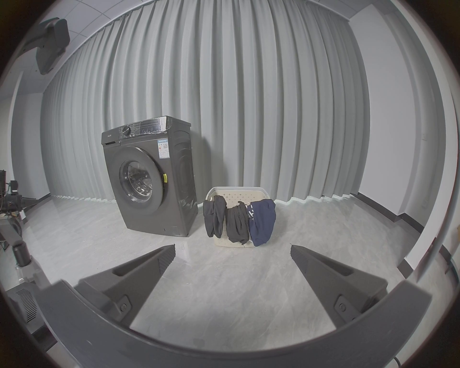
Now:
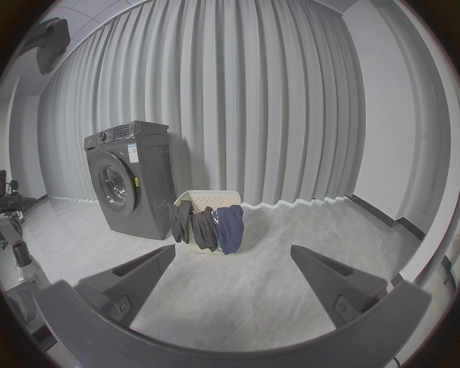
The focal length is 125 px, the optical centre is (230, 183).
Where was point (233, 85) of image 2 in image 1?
[252, 88]
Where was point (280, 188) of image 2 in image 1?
[293, 186]
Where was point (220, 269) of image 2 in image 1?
[250, 261]
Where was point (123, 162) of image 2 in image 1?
[152, 157]
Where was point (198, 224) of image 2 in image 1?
[233, 218]
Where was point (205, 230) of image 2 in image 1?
[240, 223]
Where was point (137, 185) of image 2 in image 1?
[166, 181]
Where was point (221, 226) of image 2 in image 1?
[255, 219]
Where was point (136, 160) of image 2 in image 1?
[166, 156]
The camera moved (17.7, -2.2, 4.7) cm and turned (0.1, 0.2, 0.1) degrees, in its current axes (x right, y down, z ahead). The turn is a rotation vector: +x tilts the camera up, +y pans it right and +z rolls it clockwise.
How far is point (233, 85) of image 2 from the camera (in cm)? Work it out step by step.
Same point in image 1: (252, 88)
Lens distortion: too large to triangulate
Estimated depth: about 90.9 cm
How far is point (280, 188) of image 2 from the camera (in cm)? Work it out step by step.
Same point in image 1: (293, 186)
Lens distortion: too large to triangulate
Estimated depth: about 127.9 cm
